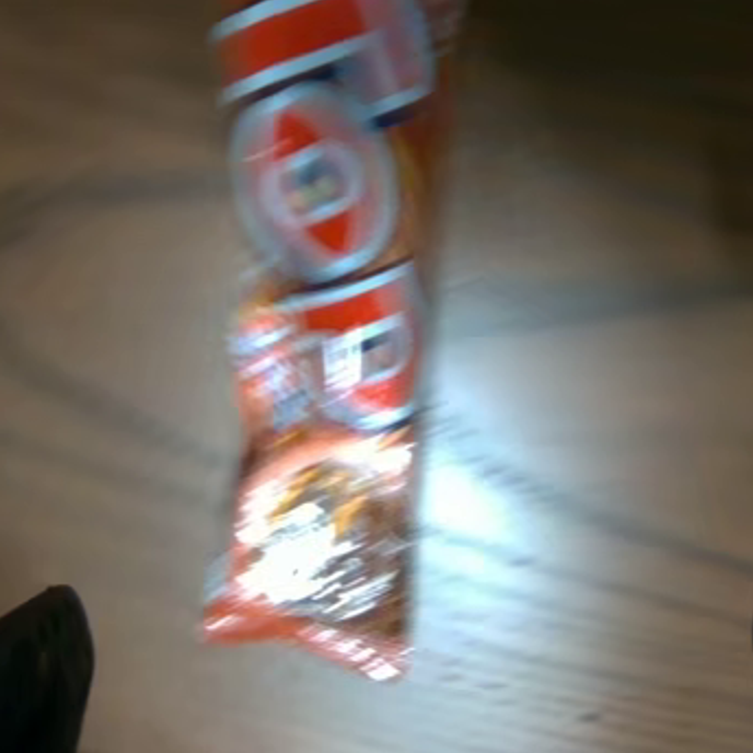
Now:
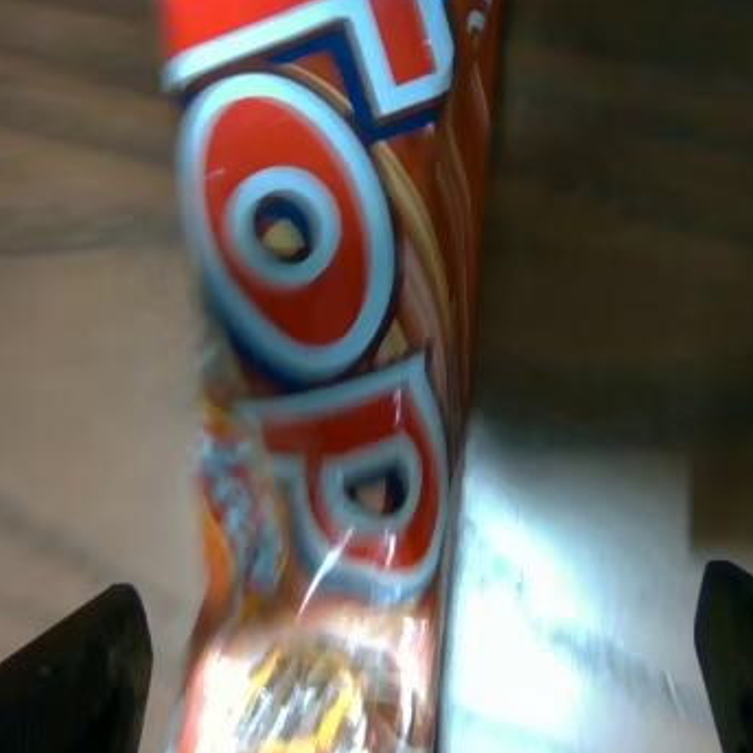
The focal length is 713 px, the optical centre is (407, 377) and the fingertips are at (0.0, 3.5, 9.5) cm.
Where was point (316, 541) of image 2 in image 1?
[331, 393]
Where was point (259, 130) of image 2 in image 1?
[299, 126]
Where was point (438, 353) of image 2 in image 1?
[426, 259]
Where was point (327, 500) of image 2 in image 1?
[340, 363]
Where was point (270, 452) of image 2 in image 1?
[299, 332]
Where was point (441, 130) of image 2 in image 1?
[423, 120]
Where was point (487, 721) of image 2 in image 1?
[448, 534]
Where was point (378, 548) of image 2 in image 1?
[379, 394]
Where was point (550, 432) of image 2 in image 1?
[498, 317]
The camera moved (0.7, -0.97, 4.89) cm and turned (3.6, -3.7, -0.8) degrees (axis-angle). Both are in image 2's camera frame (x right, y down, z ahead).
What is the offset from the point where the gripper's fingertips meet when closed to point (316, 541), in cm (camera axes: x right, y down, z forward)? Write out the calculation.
Match in image 1: (331, 393)
Lens distortion: small
Corrected for the turn = (331, 393) rotated by (-3.6, 3.7, 0.8) degrees = (377, 437)
Disparity in y = 437 − 541 = -104 px
Pixels from centre = 437 − 377 = 60 px
Depth = (focal length × move down − pixels from centre × move ahead) ÷ disparity = (713 × (-0.97) − 60 × 4.89) ÷ (-104) = (-691.61 − 293.4) ÷ (-104) = -985.01 ÷ (-104) = 9.5 cm
Right of the camera = (x − centre x) × depth ÷ focal length = (316 − 407) × 9.5 ÷ 713 = -1.2 cm
Down from the camera = (y − centre y) × depth ÷ focal length = (541 − 377) × 9.5 ÷ 713 = 2.2 cm
From the fingertips = (right, down, depth) − fingertips = (-1.2, 2.2, 9.5) − (0.0, 3.5, 9.5) = (-1.2, -1.3, 0.0) cm
Between the fingers? maybe
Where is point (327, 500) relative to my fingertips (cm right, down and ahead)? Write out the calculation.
Match in image 1: (340, 363)
Lens distortion: small
Corrected for the turn = (340, 363) rotated by (-3.6, 3.7, 0.8) degrees = (386, 407)
Disparity in y = 407 − 500 = -93 px
Pixels from centre = 407 − 377 = 30 px
Depth = (focal length × move down − pixels from centre × move ahead) ÷ disparity = (713 × (-0.97) − 30 × 4.89) ÷ (-93) = (-691.61 − 146.7) ÷ (-93) = -838.31 ÷ (-93) = 9.0 cm
Right of the camera = (x − centre x) × depth ÷ focal length = (327 − 407) × 9.0 ÷ 713 = -1.0 cm
Down from the camera = (y − centre y) × depth ÷ focal length = (500 − 377) × 9.0 ÷ 713 = 1.6 cm
From the fingertips = (right, down, depth) − fingertips = (-1.0, 1.6, 9.0) − (0.0, 3.5, 9.5) = (-1.0, -1.9, -0.5) cm
Between the fingers? no
